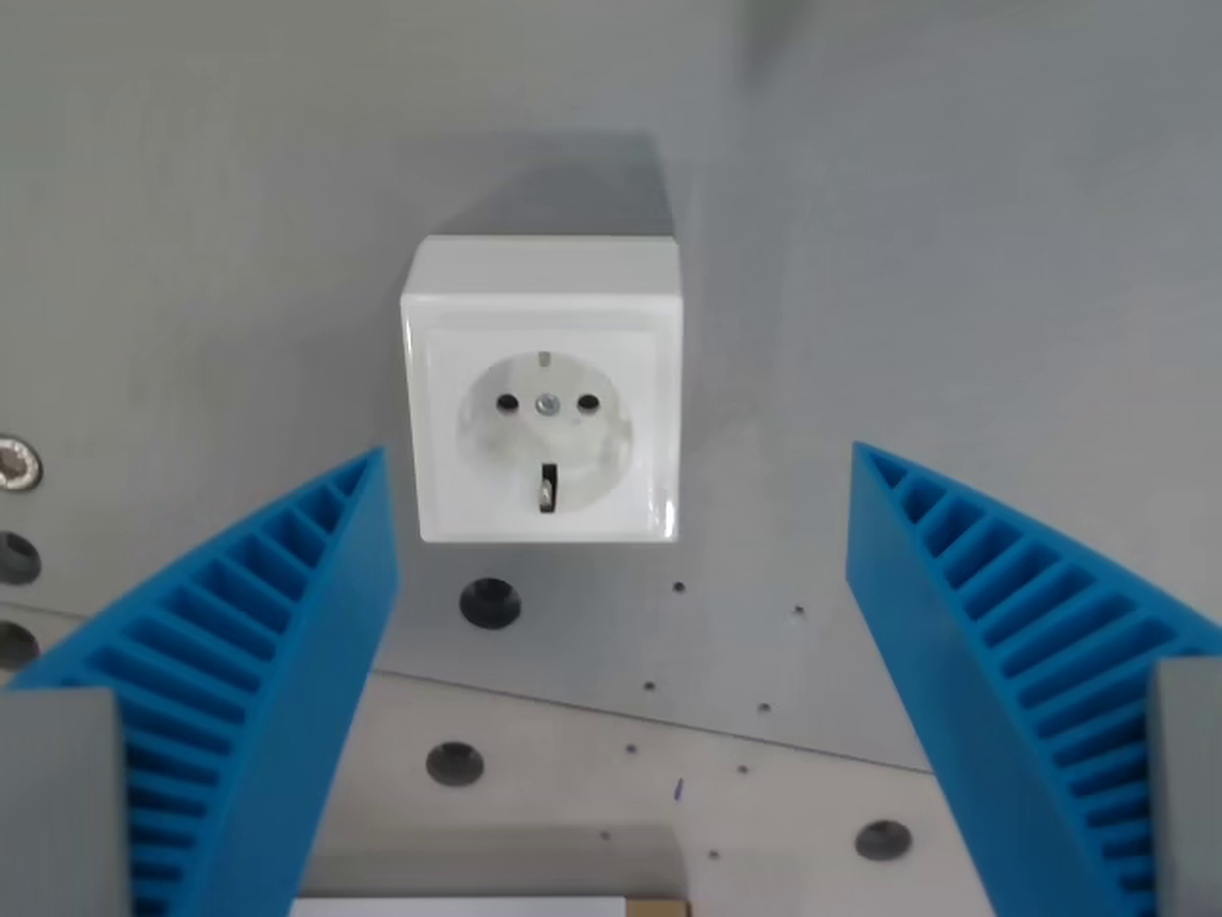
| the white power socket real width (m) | 0.06 |
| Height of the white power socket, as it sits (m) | 0.05 |
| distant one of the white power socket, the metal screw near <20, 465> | metal screw |
